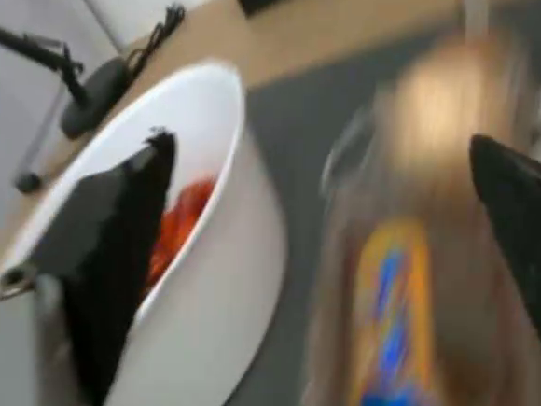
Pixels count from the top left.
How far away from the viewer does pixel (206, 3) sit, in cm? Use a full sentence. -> From the lens, pixel (206, 3) is about 82.7 centimetres away.
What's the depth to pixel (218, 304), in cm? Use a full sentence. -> In this image, the depth of pixel (218, 304) is roughly 25.7 centimetres.
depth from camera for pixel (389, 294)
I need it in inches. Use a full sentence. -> Pixel (389, 294) lies at roughly 9.5 inches from the camera.
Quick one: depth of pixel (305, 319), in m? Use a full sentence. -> Pixel (305, 319) sits 0.290 metres from the camera.
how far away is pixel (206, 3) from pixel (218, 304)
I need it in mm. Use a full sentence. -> In the real scene, pixel (218, 304) and pixel (206, 3) are separated by 660 millimetres, point to point.
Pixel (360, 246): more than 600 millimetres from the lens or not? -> no
